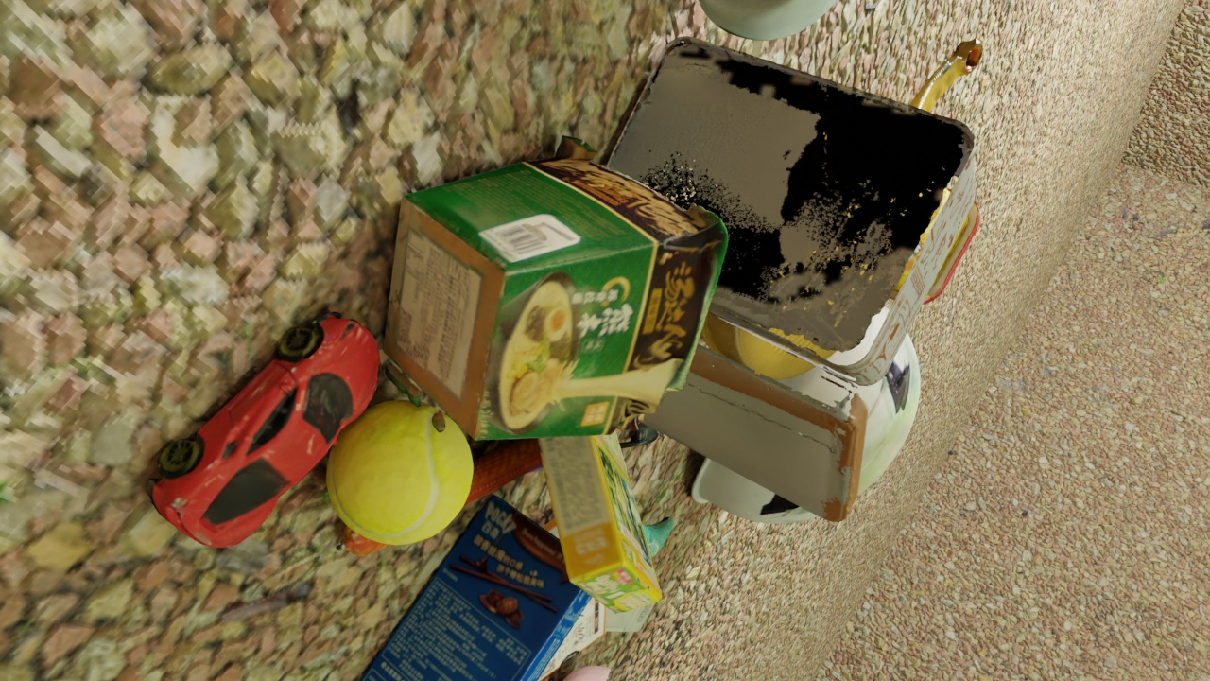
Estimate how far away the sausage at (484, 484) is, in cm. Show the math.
Edges: (343, 549), (538, 447)
Physical size ≈ 12.3 cm
Size in pixels = √((538 - 343)² + (549 - 447)²) = 220 px
Focal length ≈ 870 px
Distance = focal length · physical size / size in pixels = 870 · 12.3 / 220 = 48.6 cm
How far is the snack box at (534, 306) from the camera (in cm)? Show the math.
Edges: (391, 282), (716, 282)
Physical size ≈ 14.6 cm
Size in pixels = 716 - 391 = 325 px
Distance = focal length · physical size / size in pixels = 870 · 14.6 / 325 = 39.1 cm
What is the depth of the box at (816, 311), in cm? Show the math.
Edges: (758, 57), (758, 522)
Physical size ≈ 26.5 cm
Size in pixels = 522 - 57 = 465 px
Distance = focal length · physical size / size in pixels = 870 · 26.5 / 465 = 49.6 cm
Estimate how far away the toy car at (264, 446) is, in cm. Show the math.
Edges: (368, 328), (172, 524)
Physical size ≈ 11.2 cm
Size in pixels = √((368 - 172)² + (524 - 328)²) = 277 px
Distance = focal length · physical size / size in pixels = 870 · 11.2 / 277 = 35.2 cm
